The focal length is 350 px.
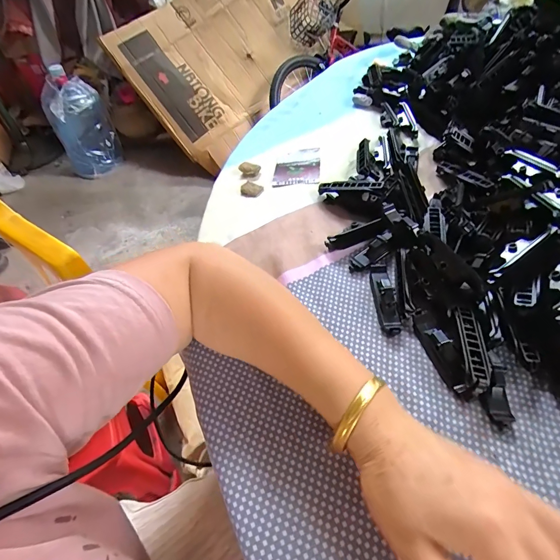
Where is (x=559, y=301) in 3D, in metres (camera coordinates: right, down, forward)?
(0.211, 0.017, 0.266)

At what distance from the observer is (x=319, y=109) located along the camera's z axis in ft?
1.96

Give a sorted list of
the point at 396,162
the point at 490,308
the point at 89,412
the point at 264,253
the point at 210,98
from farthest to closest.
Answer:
the point at 210,98, the point at 396,162, the point at 264,253, the point at 490,308, the point at 89,412

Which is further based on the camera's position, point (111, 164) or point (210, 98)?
point (111, 164)

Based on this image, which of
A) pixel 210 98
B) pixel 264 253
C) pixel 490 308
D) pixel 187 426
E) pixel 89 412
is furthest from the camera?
pixel 210 98

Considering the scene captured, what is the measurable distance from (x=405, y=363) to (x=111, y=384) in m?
0.22

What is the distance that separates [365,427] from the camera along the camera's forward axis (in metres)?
0.22

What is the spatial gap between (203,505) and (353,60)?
0.74 metres

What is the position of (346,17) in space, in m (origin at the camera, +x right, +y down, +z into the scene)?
(0.382, -1.496, 2.006)

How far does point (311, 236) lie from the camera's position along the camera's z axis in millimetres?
390

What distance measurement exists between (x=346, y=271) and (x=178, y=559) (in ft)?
1.00

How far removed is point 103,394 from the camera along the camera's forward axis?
22.0cm

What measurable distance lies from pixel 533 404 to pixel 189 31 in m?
2.41

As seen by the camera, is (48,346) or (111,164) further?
(111,164)

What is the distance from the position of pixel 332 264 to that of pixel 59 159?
2523mm

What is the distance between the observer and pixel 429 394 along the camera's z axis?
277 mm

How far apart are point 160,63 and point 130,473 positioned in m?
2.04

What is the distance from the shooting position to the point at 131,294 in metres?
0.25

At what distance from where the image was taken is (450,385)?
278 millimetres

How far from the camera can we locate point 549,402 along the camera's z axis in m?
0.27

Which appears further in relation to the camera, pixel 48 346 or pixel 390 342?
pixel 390 342

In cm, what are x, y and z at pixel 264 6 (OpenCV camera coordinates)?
(-9.2, -157.4, 202.4)

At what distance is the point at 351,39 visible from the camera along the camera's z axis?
2.39m
